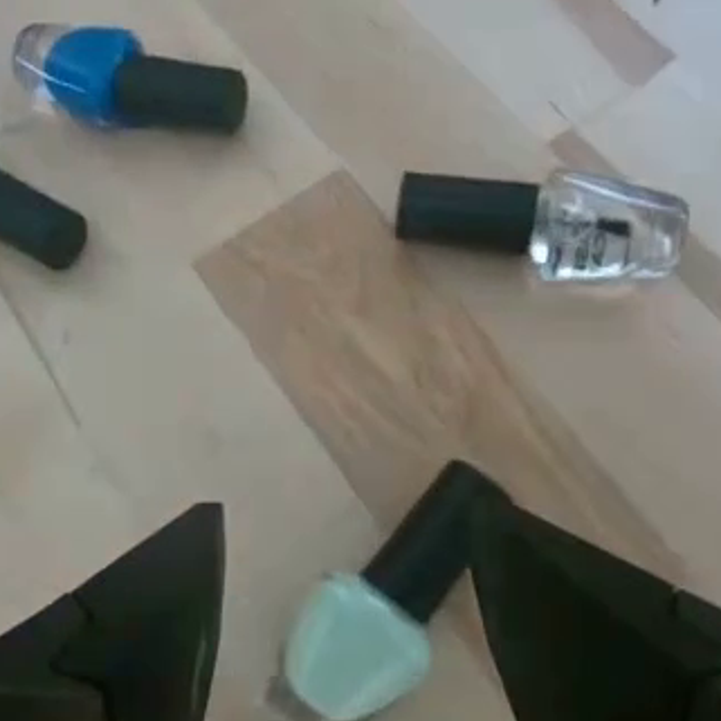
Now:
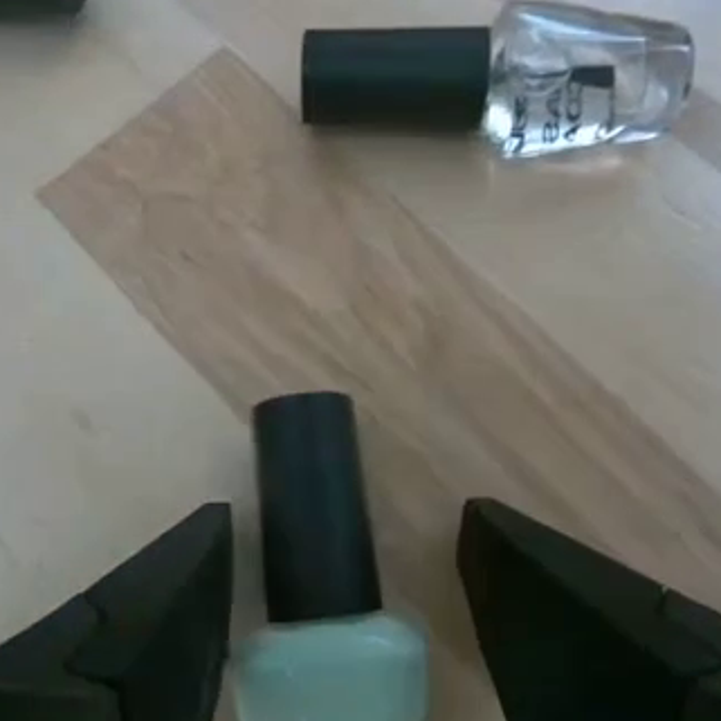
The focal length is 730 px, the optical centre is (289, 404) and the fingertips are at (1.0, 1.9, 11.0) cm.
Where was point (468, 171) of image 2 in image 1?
[514, 286]
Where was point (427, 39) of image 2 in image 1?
[493, 188]
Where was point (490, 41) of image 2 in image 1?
[539, 195]
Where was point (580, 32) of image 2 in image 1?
[609, 194]
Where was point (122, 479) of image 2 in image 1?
[232, 480]
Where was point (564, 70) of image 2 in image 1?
[593, 222]
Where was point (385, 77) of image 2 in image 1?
[460, 213]
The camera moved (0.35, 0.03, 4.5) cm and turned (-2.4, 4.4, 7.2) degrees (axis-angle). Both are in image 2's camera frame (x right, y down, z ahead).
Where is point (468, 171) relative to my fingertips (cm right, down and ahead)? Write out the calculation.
Match in image 1: (514, 286)
Lens distortion: small
Corrected for the turn = (514, 286) rotated by (2.4, -4.4, -7.2) degrees = (438, 234)
Disparity in y = 234 − 171 = 63 px
Pixels from centre = 234 − 404 = -170 px
Depth = (focal length × move down − pixels from centre × move ahead) ÷ disparity = (730 × 0.03 − (-170) × 4.5) ÷ 63 = (21.9 − (-765)) ÷ 63 = 786.9 ÷ 63 = 12.5 cm
Right of the camera = (x − centre x) × depth ÷ focal length = (468 − 289) × 12.5 ÷ 730 = 3.1 cm
Down from the camera = (y − centre y) × depth ÷ focal length = (171 − 404) × 12.5 ÷ 730 = -4.0 cm
From the fingertips = (right, down, depth) − fingertips = (3.1, -4.0, 12.5) − (1.0, 1.9, 11.0) = (2.1, -5.9, 1.5) cm
If I closed now, would that point be between the fingertips? no
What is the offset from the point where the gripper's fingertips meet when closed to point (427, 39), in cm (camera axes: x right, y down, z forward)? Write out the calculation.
Match in image 1: (493, 188)
Lens distortion: small
Corrected for the turn = (493, 188) rotated by (2.4, -4.4, -7.2) degrees = (406, 138)
Disparity in y = 138 − 39 = 99 px
Pixels from centre = 138 − 404 = -266 px
Depth = (focal length × move down − pixels from centre × move ahead) ÷ disparity = (730 × 0.03 − (-266) × 4.5) ÷ 99 = (21.9 − (-1197)) ÷ 99 = 1218.9 ÷ 99 = 12.3 cm
Right of the camera = (x − centre x) × depth ÷ focal length = (427 − 289) × 12.3 ÷ 730 = 2.3 cm
Down from the camera = (y − centre y) × depth ÷ focal length = (39 − 404) × 12.3 ÷ 730 = -6.2 cm
From the fingertips = (right, down, depth) − fingertips = (2.3, -6.2, 12.3) − (1.0, 1.9, 11.0) = (1.3, -8.1, 1.3) cm
If I closed now, would that point be between the fingertips? no
